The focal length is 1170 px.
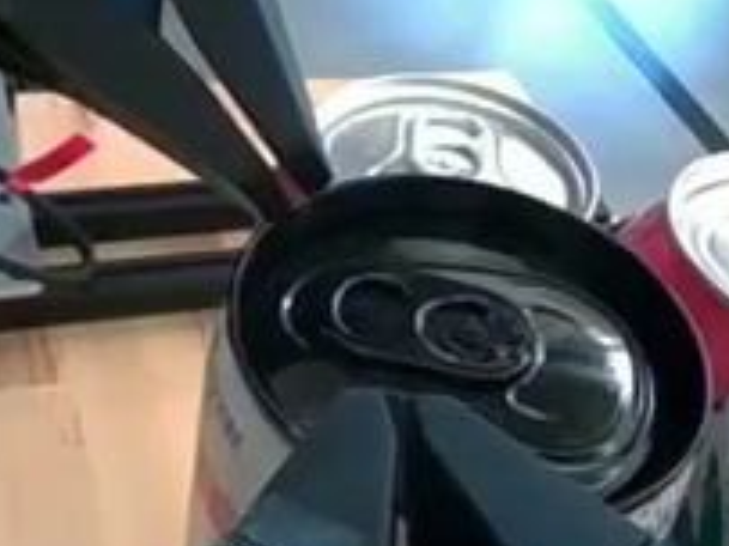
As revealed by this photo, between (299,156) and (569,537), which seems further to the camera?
(299,156)

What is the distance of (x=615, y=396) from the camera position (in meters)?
0.131

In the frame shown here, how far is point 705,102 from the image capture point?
2.403 metres

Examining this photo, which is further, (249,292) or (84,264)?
(84,264)

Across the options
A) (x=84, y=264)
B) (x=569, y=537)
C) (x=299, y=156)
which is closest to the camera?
(x=569, y=537)

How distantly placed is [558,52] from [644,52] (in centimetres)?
19.7

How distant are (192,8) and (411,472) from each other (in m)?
0.061

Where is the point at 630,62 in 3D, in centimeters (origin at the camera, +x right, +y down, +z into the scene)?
(55.8, -44.5, 249.1)

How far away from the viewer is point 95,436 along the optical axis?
1.602 ft

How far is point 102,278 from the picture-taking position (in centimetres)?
53.8

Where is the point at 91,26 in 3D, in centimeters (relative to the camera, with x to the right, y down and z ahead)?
(-3.1, -2.8, 13.1)

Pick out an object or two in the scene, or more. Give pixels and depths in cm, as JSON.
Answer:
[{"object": "dark-topped can", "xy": [432, 325], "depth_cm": 13.4}]

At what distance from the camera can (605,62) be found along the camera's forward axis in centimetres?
247.7

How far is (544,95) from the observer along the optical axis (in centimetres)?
234.4

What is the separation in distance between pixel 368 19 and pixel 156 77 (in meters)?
2.388

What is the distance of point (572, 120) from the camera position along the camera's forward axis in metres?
2.290

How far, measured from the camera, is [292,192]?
134 millimetres

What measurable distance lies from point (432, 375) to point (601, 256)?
3.0cm
